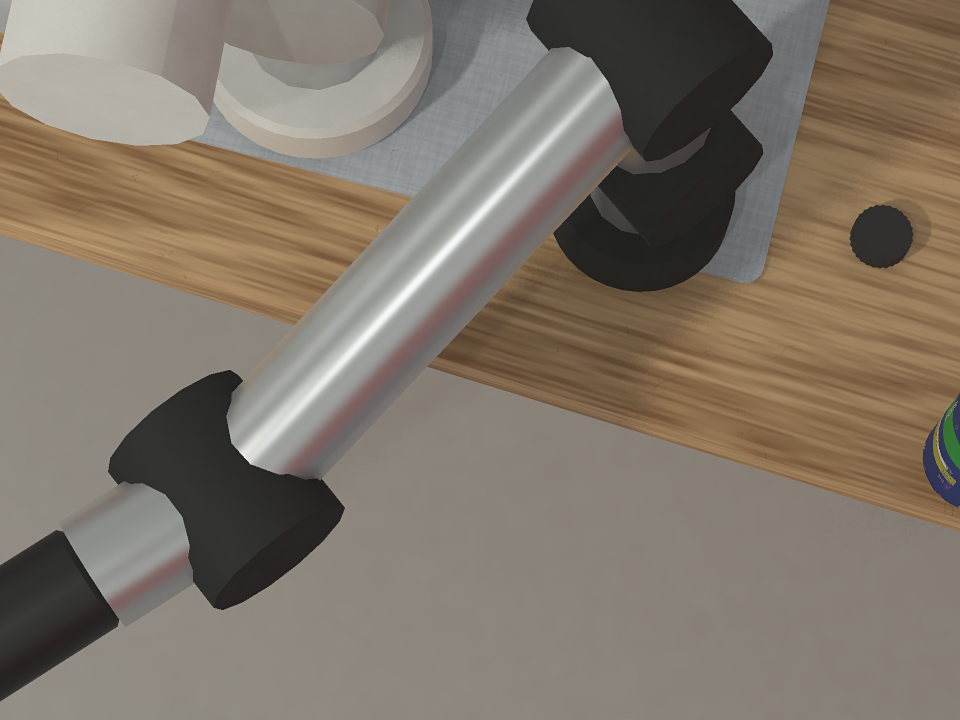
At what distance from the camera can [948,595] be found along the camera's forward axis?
2.03 m

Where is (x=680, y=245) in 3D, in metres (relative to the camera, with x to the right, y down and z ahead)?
(0.103, -0.059, 1.222)

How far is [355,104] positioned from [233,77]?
0.07m

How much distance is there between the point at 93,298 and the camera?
2.09m

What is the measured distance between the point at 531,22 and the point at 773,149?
11.02 inches

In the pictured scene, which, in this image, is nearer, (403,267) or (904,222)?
(403,267)

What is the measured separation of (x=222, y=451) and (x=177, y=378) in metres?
1.04

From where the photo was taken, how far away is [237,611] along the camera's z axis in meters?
2.01

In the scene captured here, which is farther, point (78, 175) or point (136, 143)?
point (78, 175)

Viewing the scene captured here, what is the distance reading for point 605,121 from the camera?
3.329 ft

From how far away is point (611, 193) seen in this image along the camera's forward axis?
1160 mm

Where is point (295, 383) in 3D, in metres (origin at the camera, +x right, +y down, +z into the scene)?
(-0.080, 0.010, 1.039)

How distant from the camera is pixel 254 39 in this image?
115.7 centimetres

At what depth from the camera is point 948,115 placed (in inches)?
50.70

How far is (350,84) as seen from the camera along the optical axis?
4.085ft

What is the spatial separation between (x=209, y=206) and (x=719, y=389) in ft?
0.94
